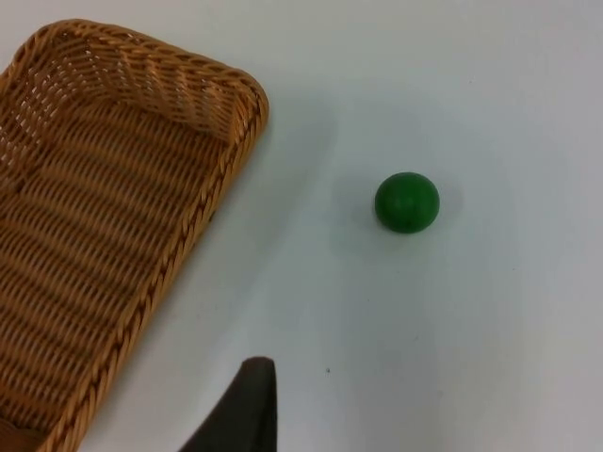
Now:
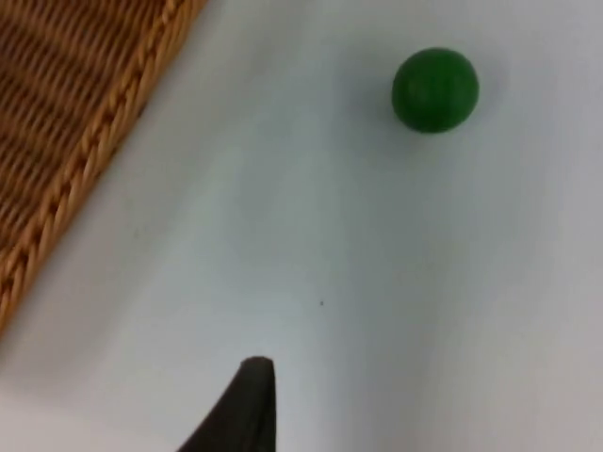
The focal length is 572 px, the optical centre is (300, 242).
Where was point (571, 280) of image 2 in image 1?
[535, 347]
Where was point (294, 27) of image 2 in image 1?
[301, 168]
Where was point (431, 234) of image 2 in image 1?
[416, 312]
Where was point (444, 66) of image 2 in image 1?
[411, 183]
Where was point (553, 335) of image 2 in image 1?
[527, 394]
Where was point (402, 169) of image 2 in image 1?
[389, 263]
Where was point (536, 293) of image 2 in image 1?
[508, 358]
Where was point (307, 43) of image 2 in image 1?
[311, 178]
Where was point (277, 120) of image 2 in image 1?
[289, 231]
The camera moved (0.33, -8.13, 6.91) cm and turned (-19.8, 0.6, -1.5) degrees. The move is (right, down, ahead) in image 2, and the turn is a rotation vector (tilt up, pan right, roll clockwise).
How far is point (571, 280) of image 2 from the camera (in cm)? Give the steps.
In image 1: (535, 347)
Lens distortion: small
Corrected for the turn = (535, 347) rotated by (19.8, -0.6, 1.5) degrees = (527, 153)
Shift in y = 153 - 280 = -127 px
Pixels from centre = 153 - 242 = -89 px
Depth = (focal length · move down - pixels from centre · move ahead) / shift = (572 · (-8.13) - (-89) · 6.91) / (-127) = (-4650.36 - (-614.99)) / (-127) = -4035.37 / (-127) = 31.8 cm
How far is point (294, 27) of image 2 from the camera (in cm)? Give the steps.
In image 1: (301, 168)
Lens distortion: small
Corrected for the turn = (301, 168) rotated by (19.8, -0.6, 1.5) degrees = (300, -52)
Shift in y = -52 - 27 = -79 px
Pixels from centre = -52 - 242 = -294 px
Depth = (focal length · move down - pixels from centre · move ahead) / shift = (572 · (-8.13) - (-294) · 6.91) / (-79) = (-4650.36 - (-2031.54)) / (-79) = -2618.82 / (-79) = 33.1 cm
